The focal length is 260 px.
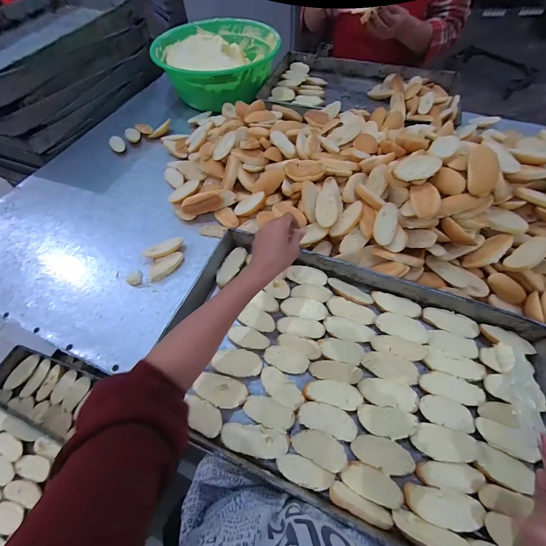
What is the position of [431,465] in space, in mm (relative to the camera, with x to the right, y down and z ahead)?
(233, 283, 382)

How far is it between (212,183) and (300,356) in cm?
48.6

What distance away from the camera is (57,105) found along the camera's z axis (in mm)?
767

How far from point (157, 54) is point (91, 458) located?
43.87 inches

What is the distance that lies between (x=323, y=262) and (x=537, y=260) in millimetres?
375

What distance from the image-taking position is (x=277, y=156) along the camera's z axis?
2.043ft

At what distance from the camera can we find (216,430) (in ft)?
1.34

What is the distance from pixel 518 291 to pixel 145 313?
73.0 cm

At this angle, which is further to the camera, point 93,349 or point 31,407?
point 31,407

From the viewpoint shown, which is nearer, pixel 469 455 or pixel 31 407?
pixel 469 455

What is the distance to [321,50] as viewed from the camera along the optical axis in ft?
5.62

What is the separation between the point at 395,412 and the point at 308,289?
250 millimetres

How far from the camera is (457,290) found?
0.50m

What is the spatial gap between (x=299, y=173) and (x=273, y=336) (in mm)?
353

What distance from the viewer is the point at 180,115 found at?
2.917ft

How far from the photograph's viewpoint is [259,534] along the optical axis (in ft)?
0.73

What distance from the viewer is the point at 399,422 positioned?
1.330 feet

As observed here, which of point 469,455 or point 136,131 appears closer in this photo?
point 469,455

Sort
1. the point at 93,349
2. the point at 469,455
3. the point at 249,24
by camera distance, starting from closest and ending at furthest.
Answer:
1. the point at 469,455
2. the point at 93,349
3. the point at 249,24

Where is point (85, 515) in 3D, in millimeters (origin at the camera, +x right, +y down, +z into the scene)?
(-136, 176, 188)

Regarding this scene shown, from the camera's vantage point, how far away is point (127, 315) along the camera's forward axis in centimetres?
53.1

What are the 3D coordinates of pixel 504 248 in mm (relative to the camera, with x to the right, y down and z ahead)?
(442, -46, 496)

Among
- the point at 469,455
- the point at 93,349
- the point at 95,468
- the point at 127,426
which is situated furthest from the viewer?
the point at 93,349
